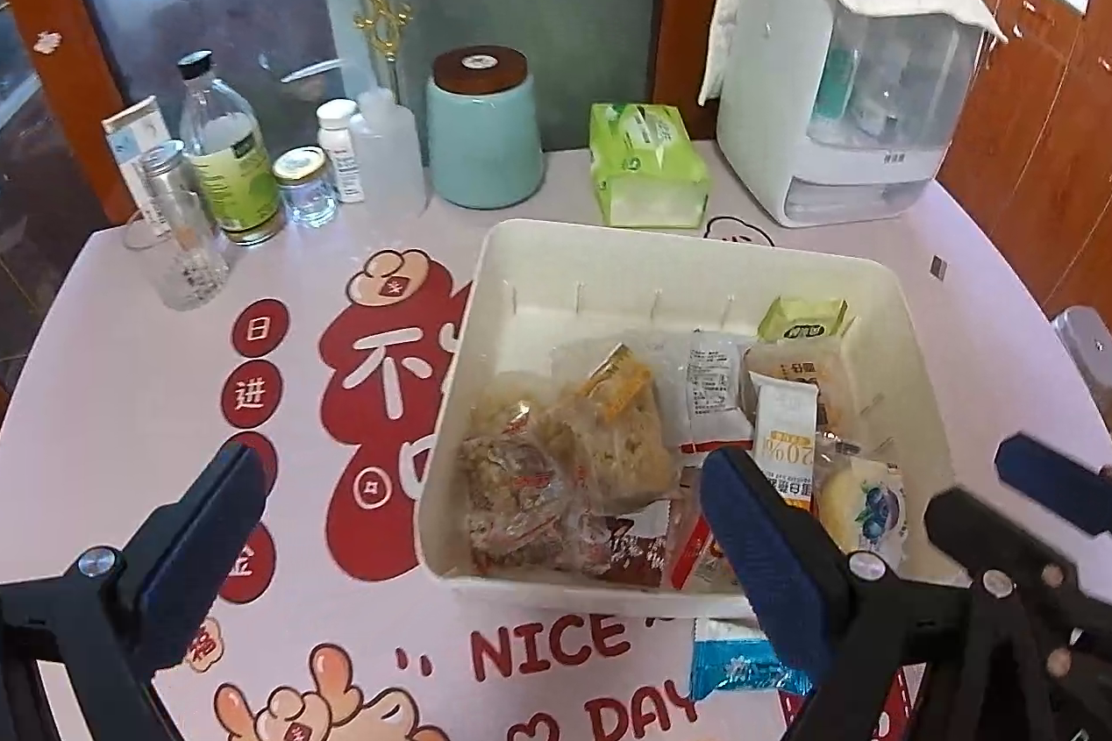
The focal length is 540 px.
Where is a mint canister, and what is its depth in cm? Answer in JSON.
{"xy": [481, 106], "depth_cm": 44.4}
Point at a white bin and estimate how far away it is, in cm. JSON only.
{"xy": [550, 284], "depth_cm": 41.2}
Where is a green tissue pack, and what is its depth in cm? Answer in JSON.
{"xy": [647, 169], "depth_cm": 45.3}
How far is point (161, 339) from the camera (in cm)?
44.2
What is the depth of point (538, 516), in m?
0.272
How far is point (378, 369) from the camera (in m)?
0.409
